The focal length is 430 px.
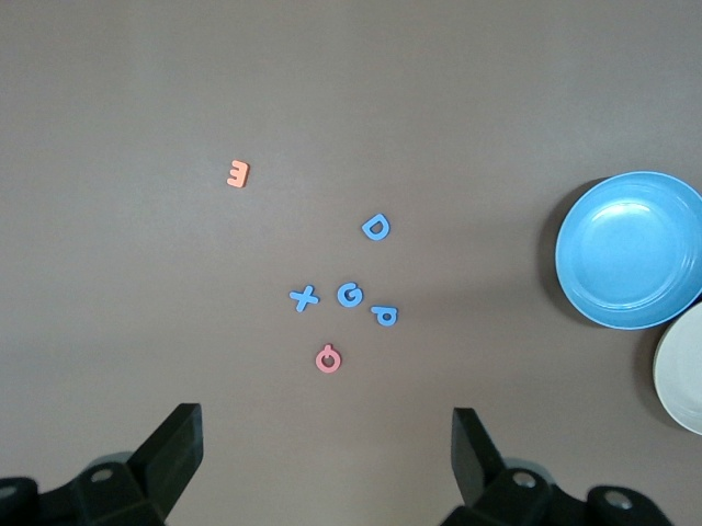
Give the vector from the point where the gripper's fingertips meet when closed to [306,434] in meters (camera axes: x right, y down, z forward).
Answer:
(-0.056, 0.169, 0.422)

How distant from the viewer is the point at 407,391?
57.7 cm

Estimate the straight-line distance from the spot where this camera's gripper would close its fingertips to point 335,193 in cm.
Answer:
40.1

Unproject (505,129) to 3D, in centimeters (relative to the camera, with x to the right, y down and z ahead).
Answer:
(18.6, -17.0, 52.1)

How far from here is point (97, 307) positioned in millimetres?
559

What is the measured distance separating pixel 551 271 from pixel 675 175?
7.58 inches

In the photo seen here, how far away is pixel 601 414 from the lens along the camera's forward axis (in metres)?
0.578

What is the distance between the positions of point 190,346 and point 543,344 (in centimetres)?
47.1

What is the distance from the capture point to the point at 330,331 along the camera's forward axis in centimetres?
56.3

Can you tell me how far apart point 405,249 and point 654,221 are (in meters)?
0.318

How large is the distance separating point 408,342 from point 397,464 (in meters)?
0.178

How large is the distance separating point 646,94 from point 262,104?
18.41 inches

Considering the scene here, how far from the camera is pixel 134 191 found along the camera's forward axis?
535 millimetres

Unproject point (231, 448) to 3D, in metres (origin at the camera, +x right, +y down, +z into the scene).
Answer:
(-0.170, 0.252, 0.589)

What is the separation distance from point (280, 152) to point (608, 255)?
43.9cm

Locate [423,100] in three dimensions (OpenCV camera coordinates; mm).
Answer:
(85, -204, 516)

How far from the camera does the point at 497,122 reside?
0.520m

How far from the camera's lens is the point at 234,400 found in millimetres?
577

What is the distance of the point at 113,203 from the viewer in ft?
1.763

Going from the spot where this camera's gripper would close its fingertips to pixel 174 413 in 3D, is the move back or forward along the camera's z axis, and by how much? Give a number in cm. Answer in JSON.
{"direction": "back", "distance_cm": 2.6}

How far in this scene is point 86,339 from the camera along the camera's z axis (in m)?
0.566

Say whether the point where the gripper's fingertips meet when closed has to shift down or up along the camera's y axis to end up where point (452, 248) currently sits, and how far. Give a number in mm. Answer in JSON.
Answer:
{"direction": "up", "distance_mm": 87}
